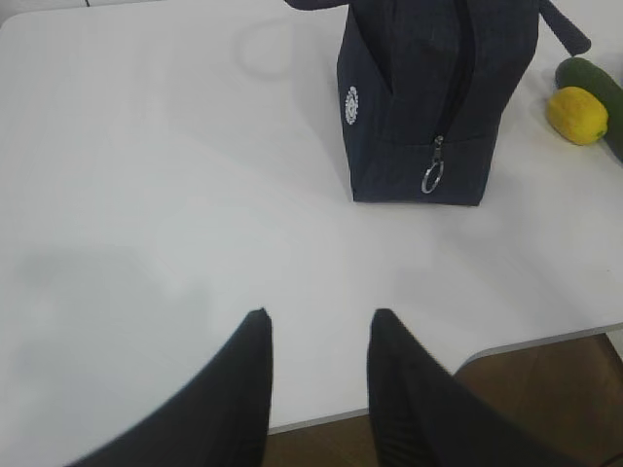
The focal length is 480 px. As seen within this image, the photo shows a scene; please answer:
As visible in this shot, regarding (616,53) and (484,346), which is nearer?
(484,346)

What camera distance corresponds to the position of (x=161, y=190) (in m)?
0.472

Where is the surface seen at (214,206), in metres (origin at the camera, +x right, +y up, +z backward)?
(-0.093, 0.010, -0.461)

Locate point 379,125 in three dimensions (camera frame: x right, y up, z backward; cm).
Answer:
(5.6, 7.7, -40.0)

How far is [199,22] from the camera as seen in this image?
2.107 feet

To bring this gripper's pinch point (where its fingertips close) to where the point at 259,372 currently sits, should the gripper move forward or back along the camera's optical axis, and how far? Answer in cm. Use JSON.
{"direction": "back", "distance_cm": 2.6}

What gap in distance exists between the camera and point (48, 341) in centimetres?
38.0

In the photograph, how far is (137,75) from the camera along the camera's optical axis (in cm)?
57.7

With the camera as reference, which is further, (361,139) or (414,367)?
(361,139)

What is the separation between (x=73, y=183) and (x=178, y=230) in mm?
125

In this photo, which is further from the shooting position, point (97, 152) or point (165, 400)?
point (97, 152)

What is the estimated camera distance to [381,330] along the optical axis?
104mm

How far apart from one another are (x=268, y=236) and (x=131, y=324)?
0.445 feet

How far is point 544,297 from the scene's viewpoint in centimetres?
40.7

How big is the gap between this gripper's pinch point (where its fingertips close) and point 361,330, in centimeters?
27.6

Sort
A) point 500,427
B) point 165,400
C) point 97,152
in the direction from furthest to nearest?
point 97,152 > point 165,400 > point 500,427

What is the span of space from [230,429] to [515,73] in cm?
37.2

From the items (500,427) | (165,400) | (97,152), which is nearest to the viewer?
(500,427)

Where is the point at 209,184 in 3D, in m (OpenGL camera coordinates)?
(-0.102, 0.033, -0.478)

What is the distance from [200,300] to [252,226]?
8.6cm

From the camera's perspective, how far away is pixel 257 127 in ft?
1.723

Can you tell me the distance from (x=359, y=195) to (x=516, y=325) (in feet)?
0.571

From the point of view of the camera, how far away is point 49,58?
594 millimetres

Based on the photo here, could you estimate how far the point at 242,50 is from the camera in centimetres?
60.8

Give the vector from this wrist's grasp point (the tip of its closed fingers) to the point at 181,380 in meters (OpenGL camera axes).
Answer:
(-0.101, -0.088, -0.243)

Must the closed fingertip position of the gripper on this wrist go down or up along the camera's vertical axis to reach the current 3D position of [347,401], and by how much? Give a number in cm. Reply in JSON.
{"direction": "down", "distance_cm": 10.0}

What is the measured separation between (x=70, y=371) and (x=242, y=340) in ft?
1.081
